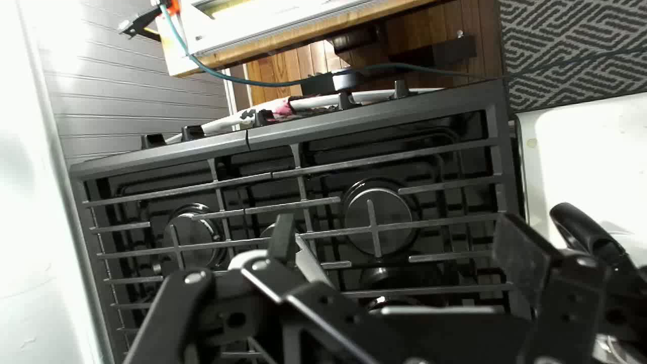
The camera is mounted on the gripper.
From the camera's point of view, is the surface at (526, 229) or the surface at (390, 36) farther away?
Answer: the surface at (390, 36)
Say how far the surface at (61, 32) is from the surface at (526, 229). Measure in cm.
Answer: roughly 97.8 cm
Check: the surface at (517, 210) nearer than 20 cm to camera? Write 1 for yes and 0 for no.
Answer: 0
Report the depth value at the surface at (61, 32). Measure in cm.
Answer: roughly 79.6 cm
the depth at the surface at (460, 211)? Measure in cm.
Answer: roughly 54.9 cm
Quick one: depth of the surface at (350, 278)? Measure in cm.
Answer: roughly 59.9 cm
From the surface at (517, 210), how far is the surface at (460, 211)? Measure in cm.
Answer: roughly 7.8 cm
